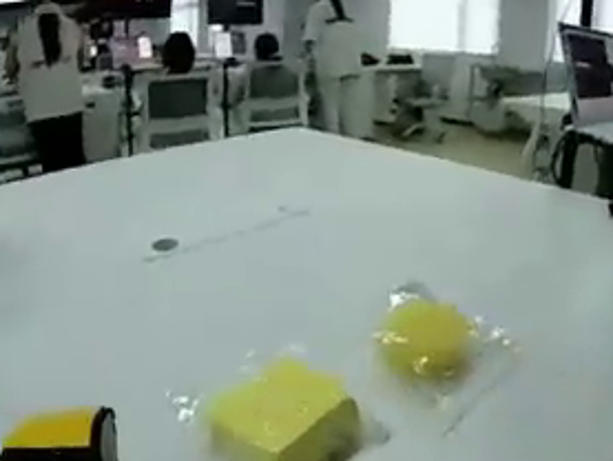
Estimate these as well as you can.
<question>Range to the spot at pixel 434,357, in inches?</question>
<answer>~14.5 inches</answer>
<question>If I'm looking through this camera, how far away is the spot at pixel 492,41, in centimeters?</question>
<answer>~463.5 centimeters</answer>
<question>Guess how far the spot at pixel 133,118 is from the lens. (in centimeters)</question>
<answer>~333.9 centimeters</answer>
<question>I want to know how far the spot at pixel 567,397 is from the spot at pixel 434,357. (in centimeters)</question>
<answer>~12.2 centimeters</answer>
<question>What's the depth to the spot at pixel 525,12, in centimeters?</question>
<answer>~427.8 centimeters</answer>
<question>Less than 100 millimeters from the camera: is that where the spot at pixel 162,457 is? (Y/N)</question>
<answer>N</answer>
